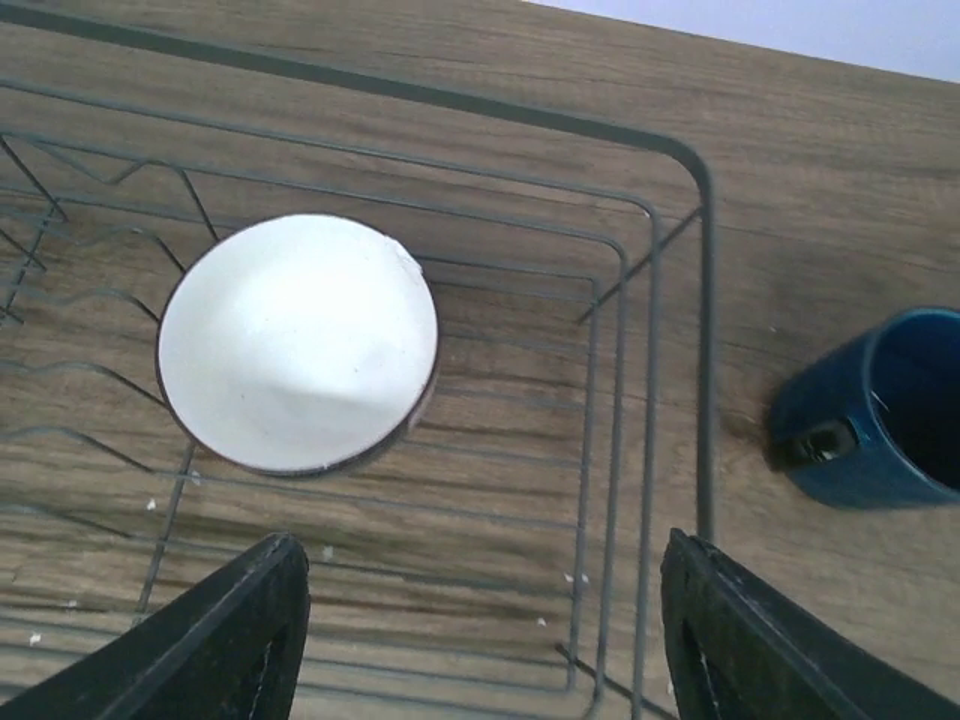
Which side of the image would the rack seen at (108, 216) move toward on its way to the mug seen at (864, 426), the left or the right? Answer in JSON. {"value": "right"}
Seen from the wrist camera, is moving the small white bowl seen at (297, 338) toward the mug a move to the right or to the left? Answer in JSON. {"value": "right"}
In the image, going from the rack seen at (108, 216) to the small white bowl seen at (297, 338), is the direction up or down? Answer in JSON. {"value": "down"}
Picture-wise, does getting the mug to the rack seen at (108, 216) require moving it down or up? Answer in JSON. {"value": "up"}
